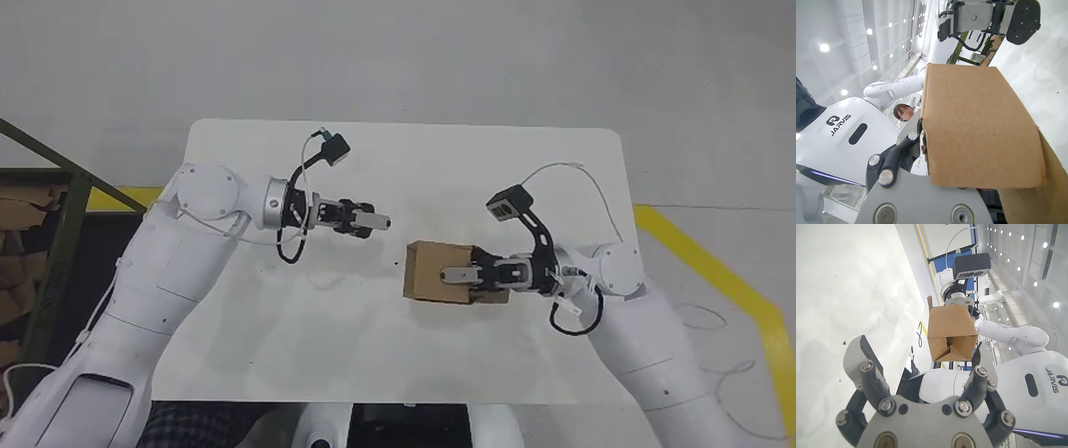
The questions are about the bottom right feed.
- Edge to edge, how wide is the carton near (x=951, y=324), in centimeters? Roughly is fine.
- 8 centimeters
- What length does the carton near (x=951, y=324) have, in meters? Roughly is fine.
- 0.12 meters
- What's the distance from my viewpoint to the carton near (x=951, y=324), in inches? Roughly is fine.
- 7 inches
